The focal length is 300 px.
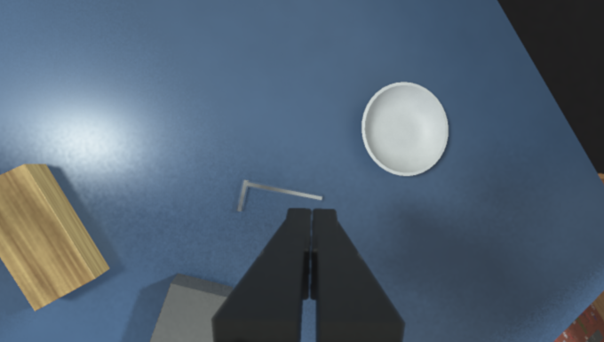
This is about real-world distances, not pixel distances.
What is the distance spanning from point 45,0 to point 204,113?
157mm

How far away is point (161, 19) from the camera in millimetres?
275

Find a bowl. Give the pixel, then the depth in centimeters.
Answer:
(405, 129), 30.7 centimeters

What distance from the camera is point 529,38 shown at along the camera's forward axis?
49.4 centimetres

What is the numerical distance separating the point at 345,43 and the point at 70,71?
0.25 m

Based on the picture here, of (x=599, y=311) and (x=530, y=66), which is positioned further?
(x=599, y=311)

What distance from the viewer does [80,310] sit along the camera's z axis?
270 millimetres

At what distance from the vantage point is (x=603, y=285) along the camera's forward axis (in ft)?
1.15

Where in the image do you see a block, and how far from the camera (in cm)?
(188,315), 25.8 cm

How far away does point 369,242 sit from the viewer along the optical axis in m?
0.31

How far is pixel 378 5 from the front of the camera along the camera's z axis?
0.30 meters

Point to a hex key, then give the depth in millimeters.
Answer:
(272,189), 286 millimeters

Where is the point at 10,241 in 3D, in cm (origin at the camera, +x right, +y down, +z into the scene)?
(-21.9, 5.2, 23.9)

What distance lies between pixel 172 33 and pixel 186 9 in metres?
0.03

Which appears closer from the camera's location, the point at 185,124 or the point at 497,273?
the point at 185,124

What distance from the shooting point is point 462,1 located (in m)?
0.32

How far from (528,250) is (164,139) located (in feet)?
1.34

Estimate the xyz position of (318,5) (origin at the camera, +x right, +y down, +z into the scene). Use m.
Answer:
(0.017, -0.167, 0.295)

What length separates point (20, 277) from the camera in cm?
24.1

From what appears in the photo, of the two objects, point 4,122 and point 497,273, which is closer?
point 4,122
